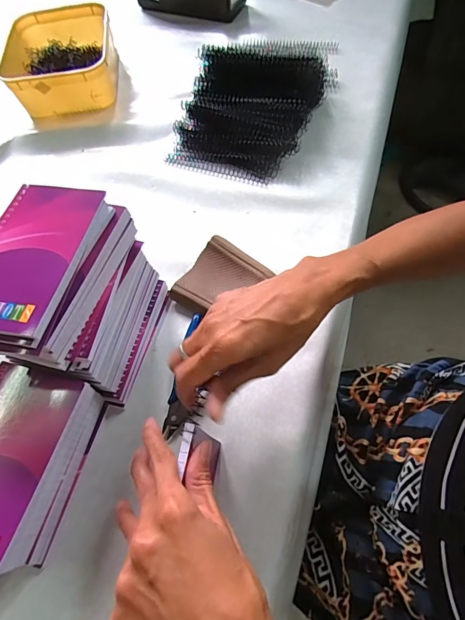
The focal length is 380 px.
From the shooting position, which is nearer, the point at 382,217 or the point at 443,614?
the point at 443,614

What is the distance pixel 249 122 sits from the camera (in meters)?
0.482

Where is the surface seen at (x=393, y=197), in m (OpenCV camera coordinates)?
(0.663, -0.463, 1.504)

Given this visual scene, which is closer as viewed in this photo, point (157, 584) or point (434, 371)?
point (157, 584)

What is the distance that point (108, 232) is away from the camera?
0.312 m

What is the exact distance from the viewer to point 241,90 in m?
0.511

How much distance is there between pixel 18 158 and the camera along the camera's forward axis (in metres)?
0.545

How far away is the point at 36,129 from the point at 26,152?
7.5 cm

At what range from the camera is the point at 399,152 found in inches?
59.23

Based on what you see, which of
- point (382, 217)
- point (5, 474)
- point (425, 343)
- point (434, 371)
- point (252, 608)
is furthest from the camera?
point (382, 217)

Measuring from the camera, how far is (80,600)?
0.308 metres

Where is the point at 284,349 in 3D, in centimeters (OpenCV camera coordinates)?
(3.6, 2.7, 26.5)

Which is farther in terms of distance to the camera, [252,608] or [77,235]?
[77,235]

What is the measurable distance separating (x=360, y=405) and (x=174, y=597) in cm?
32.0

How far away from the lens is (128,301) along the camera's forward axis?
0.366 metres

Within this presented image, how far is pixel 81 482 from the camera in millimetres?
348

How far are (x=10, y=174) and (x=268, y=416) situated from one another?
1.588ft

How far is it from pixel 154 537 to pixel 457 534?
241mm

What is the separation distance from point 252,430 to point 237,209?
0.265m

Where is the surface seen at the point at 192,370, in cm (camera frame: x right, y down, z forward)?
(-2.7, 4.1, 26.4)

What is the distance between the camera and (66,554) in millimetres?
324

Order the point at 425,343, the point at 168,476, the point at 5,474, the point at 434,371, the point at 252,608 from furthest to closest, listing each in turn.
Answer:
the point at 425,343 → the point at 434,371 → the point at 5,474 → the point at 168,476 → the point at 252,608

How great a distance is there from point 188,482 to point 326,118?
0.507 metres
